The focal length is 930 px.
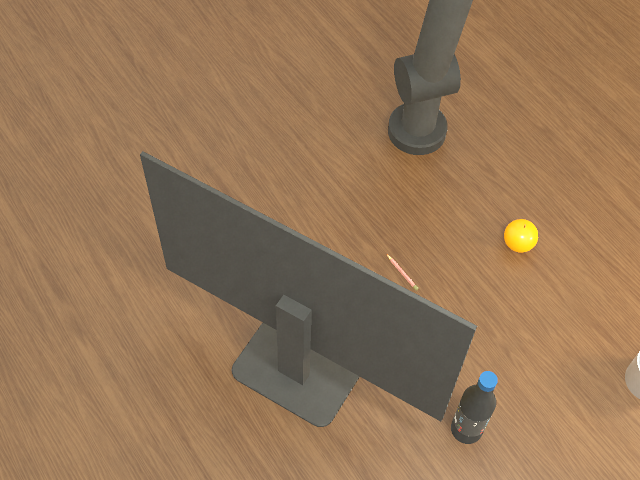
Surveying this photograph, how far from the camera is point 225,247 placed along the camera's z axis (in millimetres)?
1552

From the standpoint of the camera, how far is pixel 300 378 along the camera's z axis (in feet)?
5.74

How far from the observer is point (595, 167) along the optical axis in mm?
2067

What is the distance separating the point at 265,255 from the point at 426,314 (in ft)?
0.95

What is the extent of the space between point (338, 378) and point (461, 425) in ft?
0.83

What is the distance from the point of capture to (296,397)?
1.76 meters

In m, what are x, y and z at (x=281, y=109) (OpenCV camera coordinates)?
(-0.088, -0.298, 2.134)

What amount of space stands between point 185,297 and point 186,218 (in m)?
0.36

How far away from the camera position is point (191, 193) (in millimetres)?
1468

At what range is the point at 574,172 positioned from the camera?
2059 mm

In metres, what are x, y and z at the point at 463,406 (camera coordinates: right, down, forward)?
(0.249, 0.289, 1.621)

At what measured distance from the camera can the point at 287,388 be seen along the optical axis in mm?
1766

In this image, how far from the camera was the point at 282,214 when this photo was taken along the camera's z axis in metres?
1.98

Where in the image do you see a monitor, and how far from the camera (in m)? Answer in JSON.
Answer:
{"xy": [306, 304], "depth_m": 1.551}

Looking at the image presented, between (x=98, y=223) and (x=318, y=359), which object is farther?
(x=98, y=223)

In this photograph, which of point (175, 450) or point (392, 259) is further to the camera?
point (392, 259)

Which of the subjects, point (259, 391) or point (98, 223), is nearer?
point (259, 391)

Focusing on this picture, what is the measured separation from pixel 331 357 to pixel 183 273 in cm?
32.0
